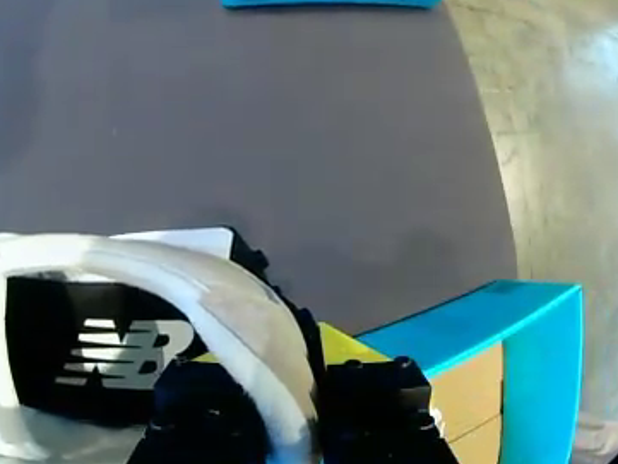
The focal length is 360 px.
depth order the spot at (130, 108) vs the spot at (339, 52) - farther = spot at (339, 52)
depth order the spot at (545, 197) vs the spot at (370, 300) - farther = spot at (545, 197)
camera range to the spot at (2, 112) (inches) = 11.5
the spot at (320, 130) observed depth (inches) = 15.4
the spot at (398, 149) range from camera (inches) = 16.3
